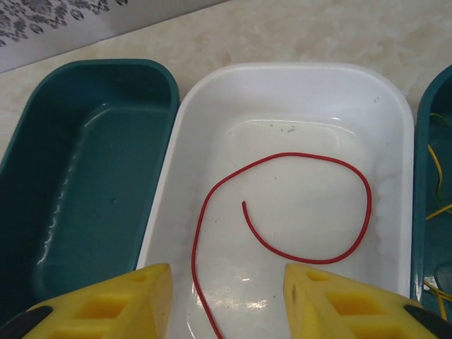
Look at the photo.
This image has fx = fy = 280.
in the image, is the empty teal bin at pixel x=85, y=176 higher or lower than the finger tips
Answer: higher
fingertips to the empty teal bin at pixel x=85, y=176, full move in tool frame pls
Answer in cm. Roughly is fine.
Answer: 15 centimeters left, 6 centimeters down and 20 centimeters forward
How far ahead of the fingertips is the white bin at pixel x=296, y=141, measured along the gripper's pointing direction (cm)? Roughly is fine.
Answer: 17 centimeters
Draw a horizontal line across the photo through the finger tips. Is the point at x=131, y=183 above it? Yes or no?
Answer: yes
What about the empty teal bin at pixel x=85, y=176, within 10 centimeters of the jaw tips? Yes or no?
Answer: no
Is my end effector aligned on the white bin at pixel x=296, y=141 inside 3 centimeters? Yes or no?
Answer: no
